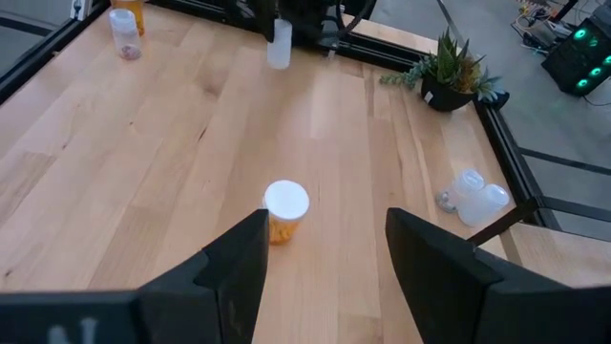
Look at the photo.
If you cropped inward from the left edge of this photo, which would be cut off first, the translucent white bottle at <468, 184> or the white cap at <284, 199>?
The white cap.

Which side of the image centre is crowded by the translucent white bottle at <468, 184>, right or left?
Right.

